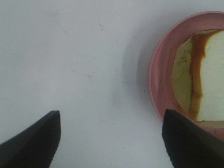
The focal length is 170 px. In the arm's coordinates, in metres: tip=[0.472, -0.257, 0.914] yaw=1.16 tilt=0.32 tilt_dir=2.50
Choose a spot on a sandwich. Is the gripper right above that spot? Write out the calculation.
Sandwich: pixel (206, 73)
Where the gripper would land: (102, 90)
Offset right in the picture ~ 0.143 m
Offset up in the picture ~ 0.030 m
Picture right, in the arm's axes = (cos(yaw), sin(yaw)) = (cos(1.16), sin(1.16)) = (0.399, 0.917)
Picture up, in the arm's axes = (-sin(yaw), cos(yaw)) = (-0.917, 0.399)
Move = offset right * picture right + offset up * picture up = 0.143 * (0.399, 0.917) + 0.030 * (-0.917, 0.399) = (0.030, 0.143) m
Target = tip + move = (0.472, -0.257) + (0.030, 0.143) = (0.502, -0.114) m
Length of the move = sqrt(0.030**2 + 0.143**2) = 0.146 m
Lined up (within 0.02 m)? 0.146 >= 0.02, so no
